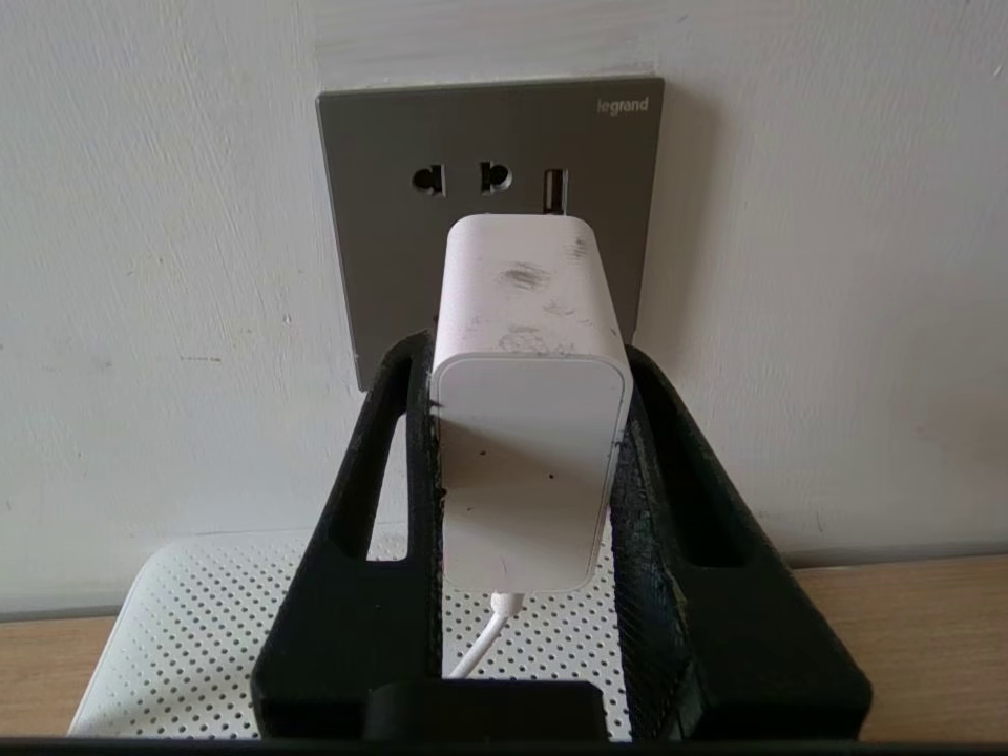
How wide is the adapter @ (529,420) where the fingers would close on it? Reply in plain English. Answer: The real-world width of the adapter @ (529,420) is close to 0.029 m.
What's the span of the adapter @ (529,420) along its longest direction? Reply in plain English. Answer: In the real world, the longest dimension of the adapter @ (529,420) is about 0.071 m.
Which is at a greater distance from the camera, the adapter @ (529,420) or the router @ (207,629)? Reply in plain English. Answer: Ranking the adapter @ (529,420) and the router @ (207,629) by depth, the farther comes out as the router.
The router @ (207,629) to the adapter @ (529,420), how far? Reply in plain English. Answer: The router @ (207,629) and the adapter @ (529,420) sit about 0.162 m from each other.
